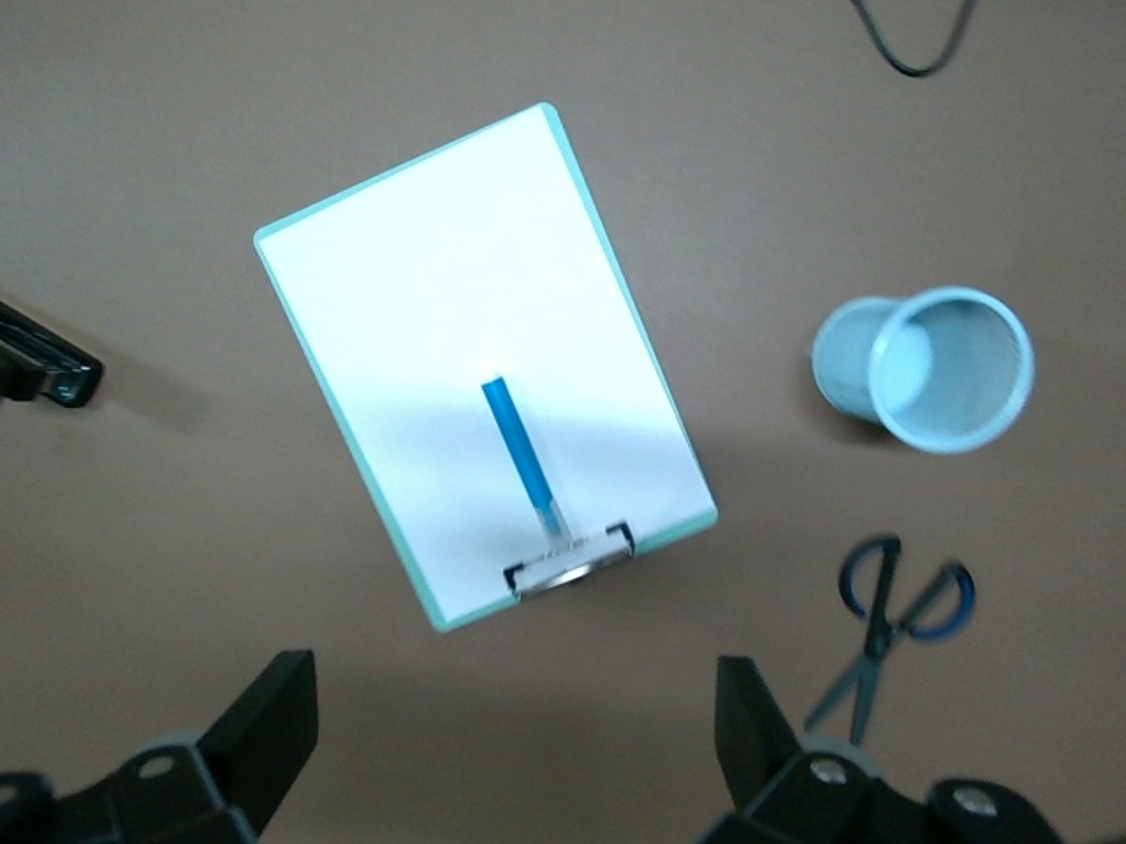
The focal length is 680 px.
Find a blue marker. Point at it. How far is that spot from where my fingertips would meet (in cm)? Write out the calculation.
Where the fingertips would meet: pixel (522, 672), depth ~ 16.4 cm
Blue marker: pixel (498, 396), depth ~ 45.9 cm
Forward = object depth - fingertip depth = 45.9 - 16.4 = 29.5 cm
Right of the fingertips ~ -3.5 cm
Down from the fingertips ~ -7.9 cm
Total distance = sqrt(forward**2 + right**2 + down**2) = sqrt(29.5**2 + (-3.5)**2 + (-7.9)**2) = 30.7 cm
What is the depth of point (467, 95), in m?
0.449
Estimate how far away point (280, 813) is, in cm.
51.8
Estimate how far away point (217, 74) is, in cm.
44.9
